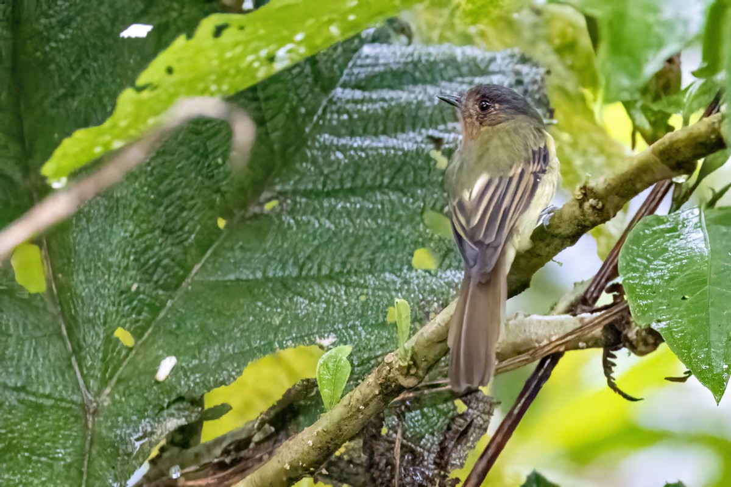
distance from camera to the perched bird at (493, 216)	0.372 m
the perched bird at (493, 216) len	0.118 m
